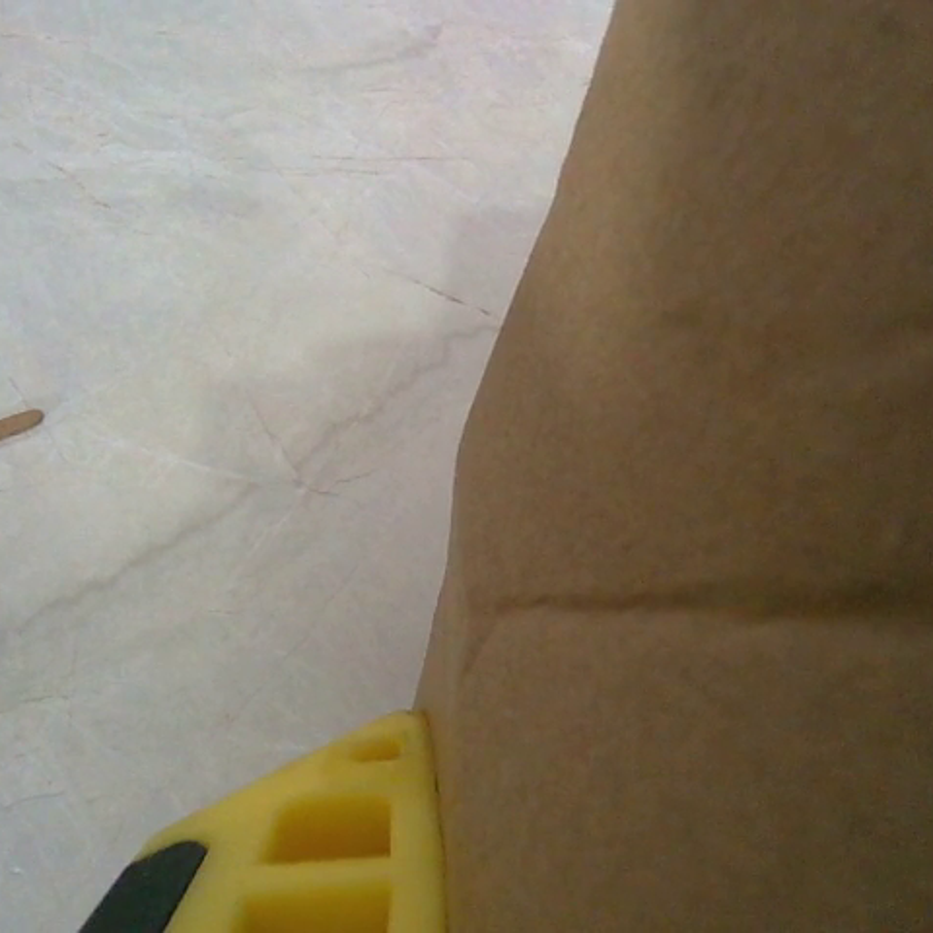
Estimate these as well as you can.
1. Lateral shift needed to align the end effector with the cardboard near (x=755, y=679)? No need to be exact.
right by 18 millimetres
2. Looking at the wrist camera feed, what's the up/down separation between the cardboard near (x=755, y=679) and the gripper's pointing line? No need to be exact.
up by 38 millimetres
